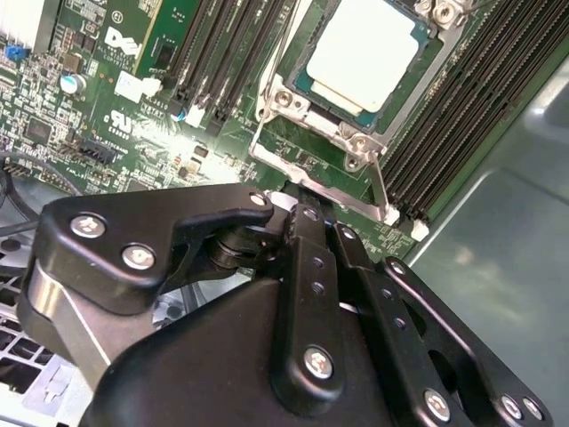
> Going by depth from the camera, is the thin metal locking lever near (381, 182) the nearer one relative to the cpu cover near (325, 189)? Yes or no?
no
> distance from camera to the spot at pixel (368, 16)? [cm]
16.0
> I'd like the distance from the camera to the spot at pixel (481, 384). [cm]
8.5
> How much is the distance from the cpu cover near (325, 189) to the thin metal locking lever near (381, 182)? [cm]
4.9
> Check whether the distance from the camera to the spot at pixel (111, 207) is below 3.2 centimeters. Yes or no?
no
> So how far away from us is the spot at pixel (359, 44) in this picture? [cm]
16.4
